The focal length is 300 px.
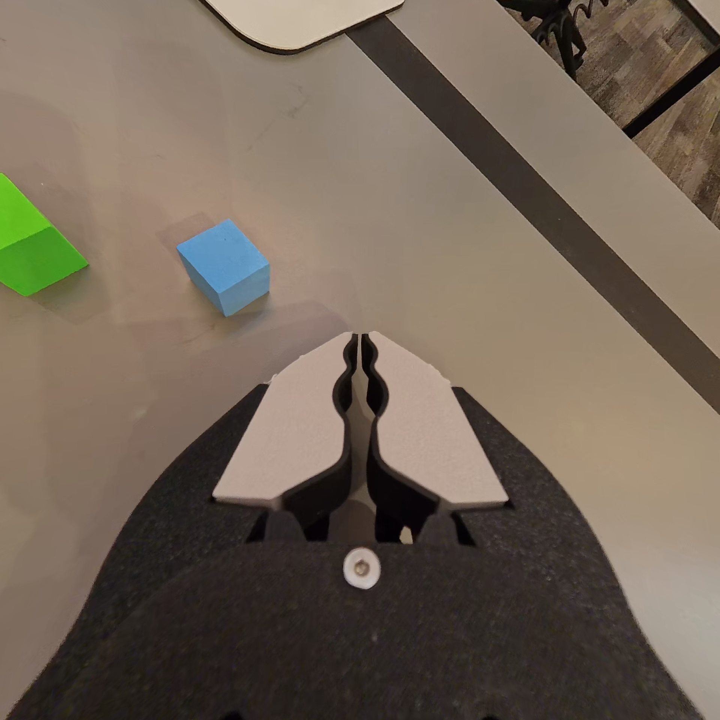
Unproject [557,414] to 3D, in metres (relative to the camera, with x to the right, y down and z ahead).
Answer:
(0.119, 0.033, 0.182)

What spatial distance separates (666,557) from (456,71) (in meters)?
0.364

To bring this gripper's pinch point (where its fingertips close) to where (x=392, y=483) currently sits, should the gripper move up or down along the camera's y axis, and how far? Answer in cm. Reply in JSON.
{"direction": "down", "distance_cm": 3.8}

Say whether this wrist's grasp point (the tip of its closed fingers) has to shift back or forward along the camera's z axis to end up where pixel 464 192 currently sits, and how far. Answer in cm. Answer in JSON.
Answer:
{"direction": "forward", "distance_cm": 6.4}

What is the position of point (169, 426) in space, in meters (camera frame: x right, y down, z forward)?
(-0.078, 0.027, 0.123)

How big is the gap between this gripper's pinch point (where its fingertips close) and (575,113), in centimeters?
31.5

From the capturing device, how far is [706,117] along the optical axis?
7.033 ft

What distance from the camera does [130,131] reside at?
0.149m

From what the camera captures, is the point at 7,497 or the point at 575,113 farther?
the point at 575,113

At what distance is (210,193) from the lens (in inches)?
6.05

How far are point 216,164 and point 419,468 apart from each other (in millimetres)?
180

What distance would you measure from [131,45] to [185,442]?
0.211 m

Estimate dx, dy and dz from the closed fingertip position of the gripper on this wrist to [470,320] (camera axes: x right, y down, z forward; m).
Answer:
(0.066, -0.013, 0.038)

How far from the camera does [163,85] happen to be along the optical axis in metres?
0.161

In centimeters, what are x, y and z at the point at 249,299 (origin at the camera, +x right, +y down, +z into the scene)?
(-5.2, -2.8, 14.2)

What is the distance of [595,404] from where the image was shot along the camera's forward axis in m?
0.193

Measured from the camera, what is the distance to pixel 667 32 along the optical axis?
2.334 metres

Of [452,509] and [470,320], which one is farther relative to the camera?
[470,320]

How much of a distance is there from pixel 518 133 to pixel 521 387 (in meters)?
0.209

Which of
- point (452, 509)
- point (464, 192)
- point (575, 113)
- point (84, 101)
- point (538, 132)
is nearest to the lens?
point (452, 509)

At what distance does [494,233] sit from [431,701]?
0.745 ft

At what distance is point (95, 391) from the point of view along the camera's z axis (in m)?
0.119

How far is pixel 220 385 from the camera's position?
0.133 metres

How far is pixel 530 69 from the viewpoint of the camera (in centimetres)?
27.0

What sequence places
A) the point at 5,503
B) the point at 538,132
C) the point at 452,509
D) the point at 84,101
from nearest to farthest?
the point at 452,509, the point at 5,503, the point at 84,101, the point at 538,132

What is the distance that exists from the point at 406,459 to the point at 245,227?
14.2 centimetres

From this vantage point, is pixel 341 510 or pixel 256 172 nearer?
pixel 341 510
